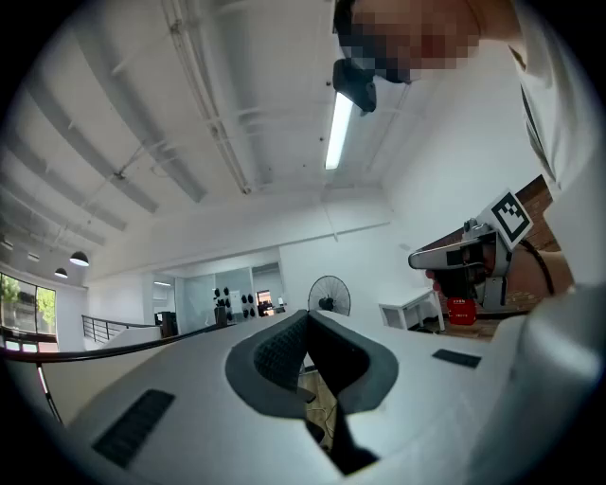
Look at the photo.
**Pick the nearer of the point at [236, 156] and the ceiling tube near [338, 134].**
ceiling tube near [338, 134]

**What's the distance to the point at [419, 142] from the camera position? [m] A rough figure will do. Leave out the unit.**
1.6

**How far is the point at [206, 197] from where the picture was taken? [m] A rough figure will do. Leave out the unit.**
2.8

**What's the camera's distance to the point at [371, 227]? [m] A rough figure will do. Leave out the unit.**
2.7

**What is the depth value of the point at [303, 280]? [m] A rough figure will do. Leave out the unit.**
2.3

